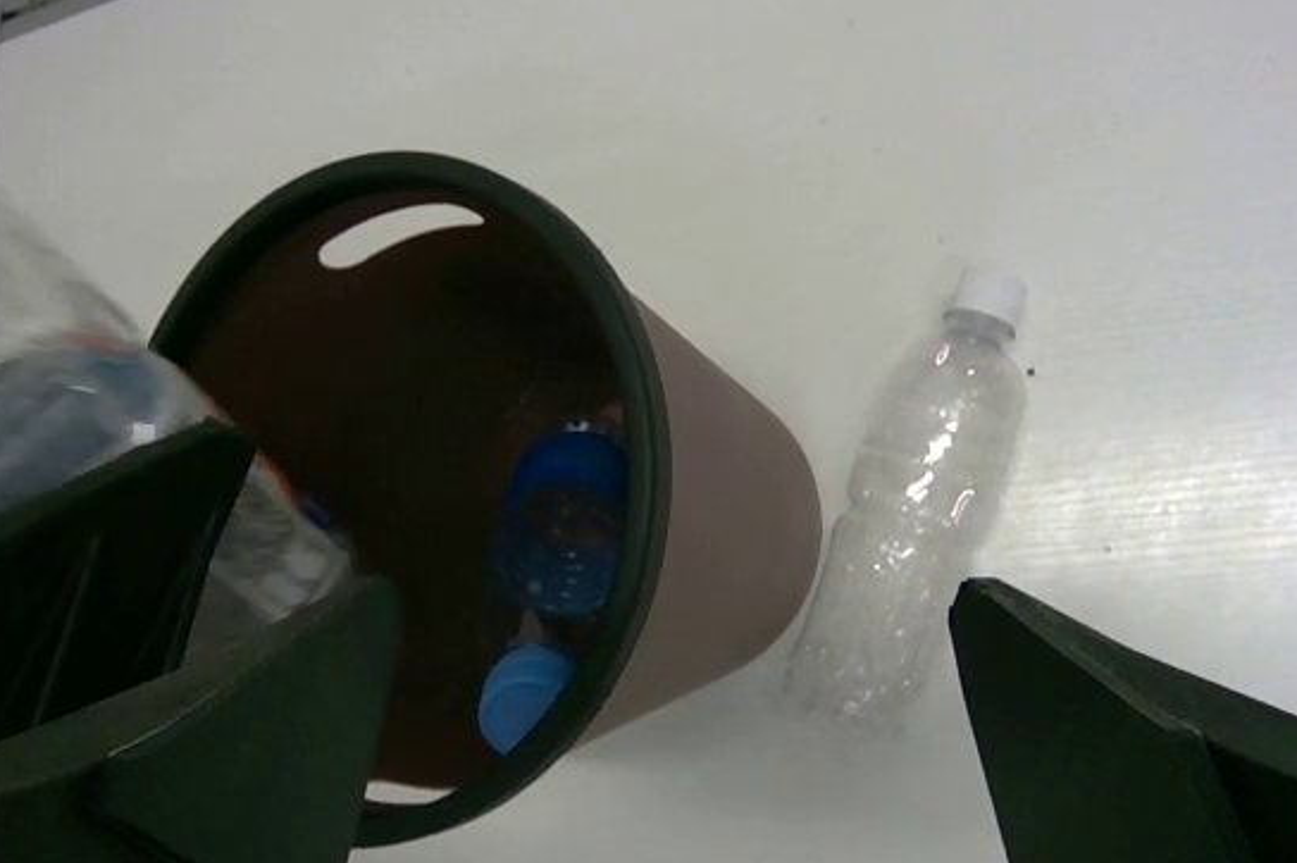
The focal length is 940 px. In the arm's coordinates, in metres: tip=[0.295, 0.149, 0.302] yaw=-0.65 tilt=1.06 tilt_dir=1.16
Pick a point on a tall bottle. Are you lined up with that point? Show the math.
Tall bottle: at (935, 458)
Where the gripper would land, going straight down: (936, 603)
Gap right in the image ≈ 0.006 m
Gap up in the image ≈ 0.061 m
Image right, in the arm's axes = (cos(yaw), sin(yaw)) = (cos(-0.65), sin(-0.65)) = (0.796, -0.605)
Image up, in the arm's axes = (-sin(yaw), cos(yaw)) = (0.605, 0.796)
Move = gap right × image right + gap up × image up = 0.006 × (0.796, -0.605) + 0.061 × (0.605, 0.796) = (0.042, 0.045) m
New position = tip + move = (0.295, 0.149) + (0.042, 0.045) = (0.337, 0.194) m
Distance to move = √(0.042² + 0.045²) = 0.062 m
Lined up (within 0.02 m)? 0.062 ≥ 0.02, so no
